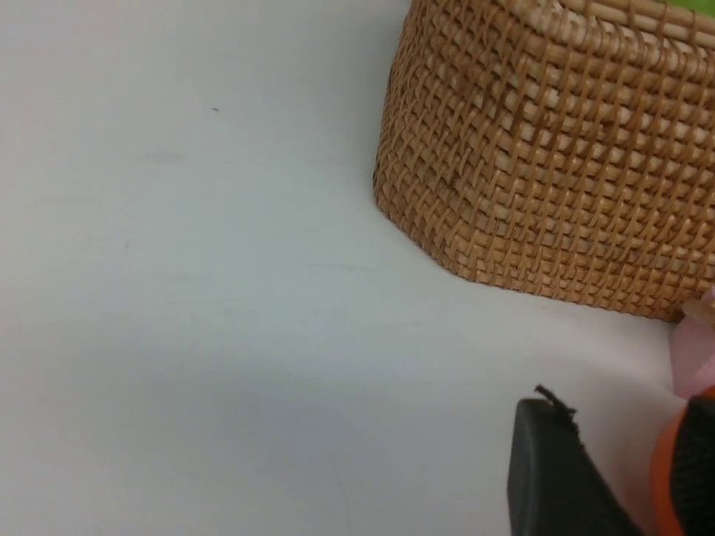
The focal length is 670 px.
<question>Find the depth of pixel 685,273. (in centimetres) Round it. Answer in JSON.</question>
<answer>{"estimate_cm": 29}</answer>
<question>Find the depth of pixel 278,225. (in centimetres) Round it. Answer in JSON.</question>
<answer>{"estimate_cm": 30}</answer>
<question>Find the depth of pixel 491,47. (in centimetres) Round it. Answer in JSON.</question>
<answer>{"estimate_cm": 24}</answer>
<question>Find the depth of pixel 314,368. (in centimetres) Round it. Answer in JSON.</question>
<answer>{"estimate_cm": 25}</answer>
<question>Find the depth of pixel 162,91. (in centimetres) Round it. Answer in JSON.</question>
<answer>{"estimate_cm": 36}</answer>
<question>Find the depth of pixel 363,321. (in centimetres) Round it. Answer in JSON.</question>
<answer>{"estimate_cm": 27}</answer>
